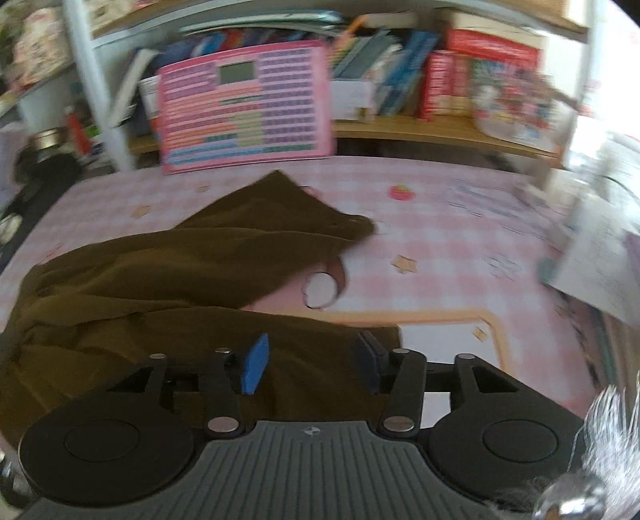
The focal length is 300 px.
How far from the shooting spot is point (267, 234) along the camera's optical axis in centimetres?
31.2

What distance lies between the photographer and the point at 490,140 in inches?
17.64

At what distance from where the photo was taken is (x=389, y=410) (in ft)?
0.204

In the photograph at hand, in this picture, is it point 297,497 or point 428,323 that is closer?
point 297,497

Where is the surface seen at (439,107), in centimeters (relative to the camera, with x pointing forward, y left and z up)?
(48.1, -25.0, 31.0)

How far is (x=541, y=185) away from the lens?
0.361 m

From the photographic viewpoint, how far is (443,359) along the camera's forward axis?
238mm

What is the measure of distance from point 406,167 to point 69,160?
78.8 cm

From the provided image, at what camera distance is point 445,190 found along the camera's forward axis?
0.404 meters

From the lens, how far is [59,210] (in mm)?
482

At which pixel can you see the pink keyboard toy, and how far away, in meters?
[244, 104], 0.444 meters

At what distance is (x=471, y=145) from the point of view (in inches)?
17.73

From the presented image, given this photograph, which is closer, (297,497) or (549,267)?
(297,497)

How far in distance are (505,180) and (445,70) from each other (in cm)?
22.9

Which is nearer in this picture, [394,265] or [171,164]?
[394,265]

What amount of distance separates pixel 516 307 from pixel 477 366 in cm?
24.9

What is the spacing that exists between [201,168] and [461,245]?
435mm

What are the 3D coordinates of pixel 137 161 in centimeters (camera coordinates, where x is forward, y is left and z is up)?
(56.2, 38.9, 23.7)
